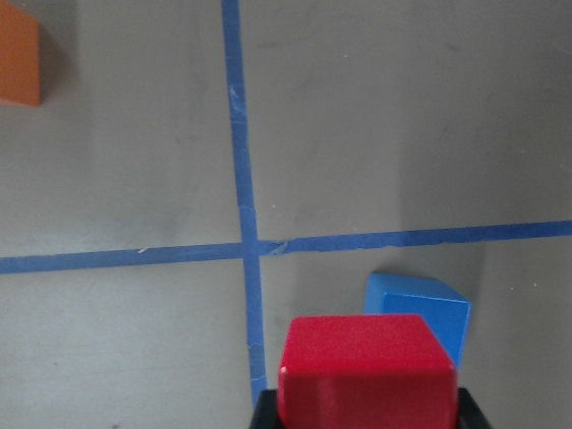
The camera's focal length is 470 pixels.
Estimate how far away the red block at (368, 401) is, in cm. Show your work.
Real span ≈ 5.0 cm
Edges: (278, 401), (456, 401)
Span in pixels = 456 − 278 = 178 px
Depth = focal length × real span / span in pixels = 470 × 5.0 / 178 = 13.2 cm
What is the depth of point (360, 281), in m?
0.300
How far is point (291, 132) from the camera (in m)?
0.284
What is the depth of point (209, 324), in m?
0.297
